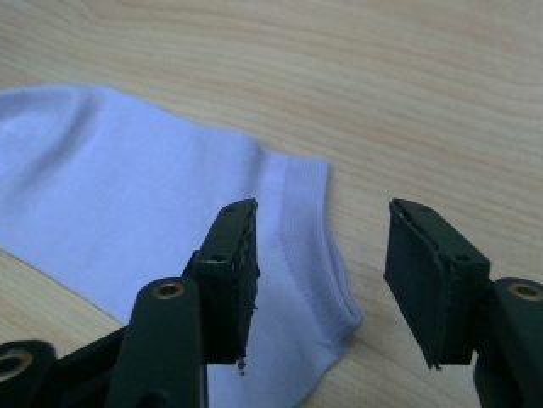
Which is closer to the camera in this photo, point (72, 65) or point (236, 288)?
point (236, 288)

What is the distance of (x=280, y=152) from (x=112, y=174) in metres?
0.070

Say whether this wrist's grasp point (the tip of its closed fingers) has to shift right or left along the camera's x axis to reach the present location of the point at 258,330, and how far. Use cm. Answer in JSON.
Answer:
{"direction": "left", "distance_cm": 1.9}

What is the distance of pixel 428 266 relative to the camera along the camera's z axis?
74 mm

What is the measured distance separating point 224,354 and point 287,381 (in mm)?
51

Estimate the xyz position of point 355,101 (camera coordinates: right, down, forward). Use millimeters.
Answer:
(38, -46, 163)

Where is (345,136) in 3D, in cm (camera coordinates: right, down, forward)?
(3.1, -2.8, 15.5)

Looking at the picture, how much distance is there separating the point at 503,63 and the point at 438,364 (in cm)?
15.2

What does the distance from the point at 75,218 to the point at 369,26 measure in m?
0.162

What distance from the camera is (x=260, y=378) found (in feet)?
0.380

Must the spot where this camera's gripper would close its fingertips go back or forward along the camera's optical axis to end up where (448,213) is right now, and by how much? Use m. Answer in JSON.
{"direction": "forward", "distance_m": 0.023}

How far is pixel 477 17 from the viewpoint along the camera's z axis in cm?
17.8

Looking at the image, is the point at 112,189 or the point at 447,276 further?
the point at 112,189

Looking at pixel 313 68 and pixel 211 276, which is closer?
pixel 211 276

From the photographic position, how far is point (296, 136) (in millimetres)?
158

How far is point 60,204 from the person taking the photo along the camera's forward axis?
0.151 metres

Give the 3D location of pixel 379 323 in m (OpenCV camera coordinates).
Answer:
(0.036, 0.040, 0.121)

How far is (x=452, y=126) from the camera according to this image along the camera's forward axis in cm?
15.1

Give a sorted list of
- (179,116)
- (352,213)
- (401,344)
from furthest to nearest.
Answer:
(179,116) → (352,213) → (401,344)

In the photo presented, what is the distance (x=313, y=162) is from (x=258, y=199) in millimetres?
27

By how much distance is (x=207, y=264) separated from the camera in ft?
0.229

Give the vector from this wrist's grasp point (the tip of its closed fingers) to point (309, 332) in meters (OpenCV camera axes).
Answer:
(-0.002, 0.036, 0.009)

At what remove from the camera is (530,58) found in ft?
0.536

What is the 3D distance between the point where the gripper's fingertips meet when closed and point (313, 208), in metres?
0.026

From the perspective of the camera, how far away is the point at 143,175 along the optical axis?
15.5 centimetres

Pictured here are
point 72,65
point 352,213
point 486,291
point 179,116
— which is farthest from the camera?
point 72,65

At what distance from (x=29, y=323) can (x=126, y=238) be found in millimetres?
43
